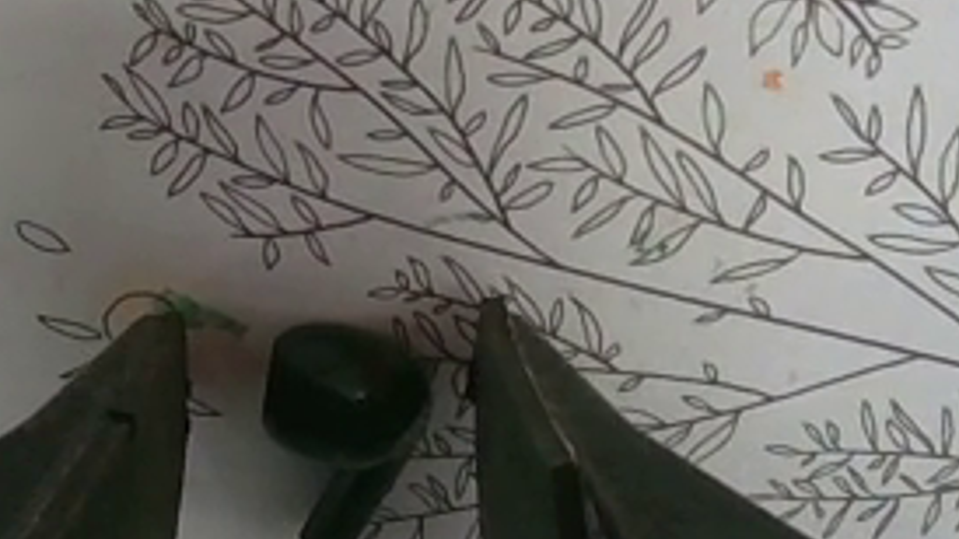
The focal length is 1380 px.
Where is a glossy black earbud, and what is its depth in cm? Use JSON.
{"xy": [351, 393], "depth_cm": 14.8}
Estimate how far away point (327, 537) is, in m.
0.159
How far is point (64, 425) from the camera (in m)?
0.109
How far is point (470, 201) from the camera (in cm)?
14.6
